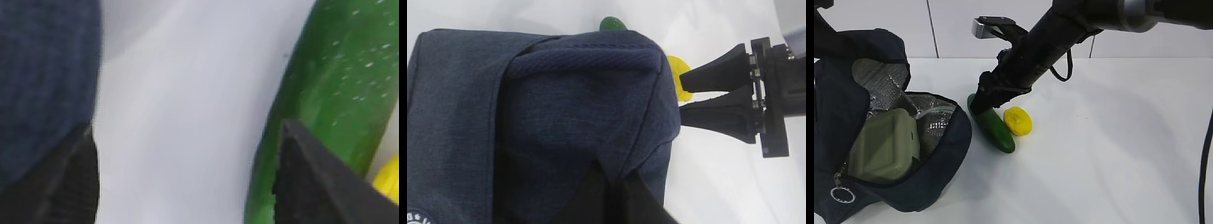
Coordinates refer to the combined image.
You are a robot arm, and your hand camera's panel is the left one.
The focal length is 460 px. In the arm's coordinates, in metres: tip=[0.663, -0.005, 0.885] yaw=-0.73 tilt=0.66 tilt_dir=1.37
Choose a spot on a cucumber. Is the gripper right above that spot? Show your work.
Cucumber: pixel (366, 35)
Spot straight below the gripper: (258, 136)
Offset right in the image ≈ 0.048 m
Offset up in the image ≈ 0.038 m
Image right, in the arm's axes = (cos(yaw), sin(yaw)) = (cos(-0.73), sin(-0.73)) = (0.745, -0.667)
Image up, in the arm's axes = (-sin(yaw), cos(yaw)) = (0.667, 0.745)
Move = offset right * image right + offset up * image up = 0.048 * (0.745, -0.667) + 0.038 * (0.667, 0.745) = (0.061, -0.004) m
Goal = tip + move = (0.663, -0.005) + (0.061, -0.004) = (0.724, -0.009) m
Distance to move = sqrt(0.061^2 + (-0.004)^2) = 0.061 m
Lined up (within 0.02 m)? 0.061 >= 0.02, so no
